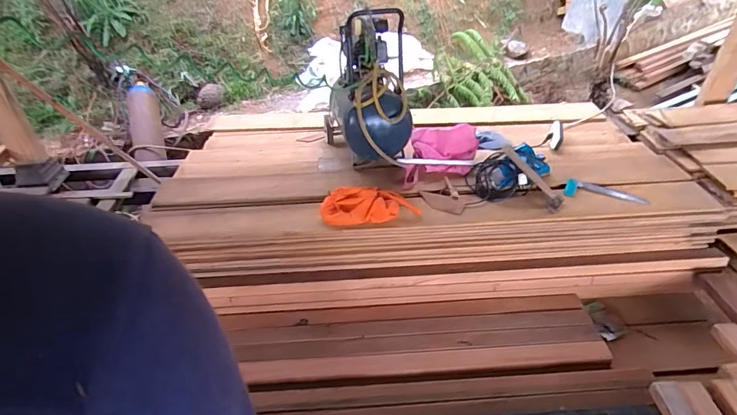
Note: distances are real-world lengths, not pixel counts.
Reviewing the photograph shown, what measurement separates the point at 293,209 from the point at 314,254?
0.221m

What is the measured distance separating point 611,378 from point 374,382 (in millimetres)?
779

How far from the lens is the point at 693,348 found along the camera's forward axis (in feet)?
4.912

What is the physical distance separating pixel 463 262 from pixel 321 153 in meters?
0.908

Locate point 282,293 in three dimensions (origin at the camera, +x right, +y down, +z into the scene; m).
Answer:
(-0.339, 0.339, 1.678)

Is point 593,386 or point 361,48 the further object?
point 361,48

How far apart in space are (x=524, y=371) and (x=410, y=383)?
0.388 m

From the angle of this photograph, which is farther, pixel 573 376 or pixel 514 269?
pixel 514 269

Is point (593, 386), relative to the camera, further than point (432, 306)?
No

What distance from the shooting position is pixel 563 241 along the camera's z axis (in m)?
1.668

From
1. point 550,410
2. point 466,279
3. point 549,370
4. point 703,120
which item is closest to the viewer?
point 550,410

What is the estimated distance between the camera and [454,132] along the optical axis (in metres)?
1.891

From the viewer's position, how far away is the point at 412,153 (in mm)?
1894

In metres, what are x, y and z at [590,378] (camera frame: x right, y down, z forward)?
(0.727, 0.560, 1.402)

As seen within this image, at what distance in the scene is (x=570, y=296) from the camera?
1.690 metres

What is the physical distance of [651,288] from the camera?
169.0 centimetres

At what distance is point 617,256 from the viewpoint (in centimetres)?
170.9

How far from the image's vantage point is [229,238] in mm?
1630

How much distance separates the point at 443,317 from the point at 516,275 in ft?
1.092

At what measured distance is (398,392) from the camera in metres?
1.399

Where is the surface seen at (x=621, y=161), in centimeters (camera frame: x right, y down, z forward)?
(115.8, -20.9, 195.5)

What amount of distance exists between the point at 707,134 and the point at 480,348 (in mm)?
1719

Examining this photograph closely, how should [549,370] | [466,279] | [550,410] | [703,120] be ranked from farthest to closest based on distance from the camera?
[703,120]
[466,279]
[549,370]
[550,410]
